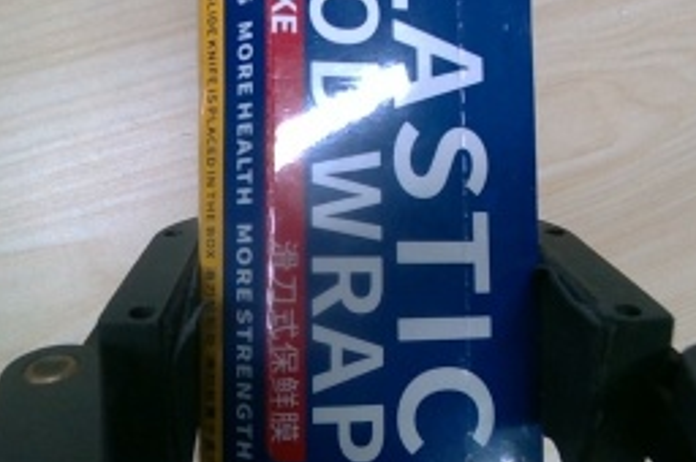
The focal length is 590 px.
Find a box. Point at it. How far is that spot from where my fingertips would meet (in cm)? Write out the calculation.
Where the fingertips would meet: pixel (352, 262), depth: about 11.4 cm
Box: pixel (371, 438), depth: about 7.6 cm
Ahead = object depth - fingertip depth = 7.6 - 11.4 = -3.8 cm
Right of the fingertips: about -0.1 cm
Down from the fingertips: about 2.0 cm
Distance = sqrt(ahead^2 + right^2 + down^2) = sqrt((-3.8)^2 + (-0.1)^2 + 2.0^2) = 4.3 cm
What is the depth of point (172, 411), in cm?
7.1
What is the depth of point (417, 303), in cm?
8.0
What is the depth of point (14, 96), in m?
0.201
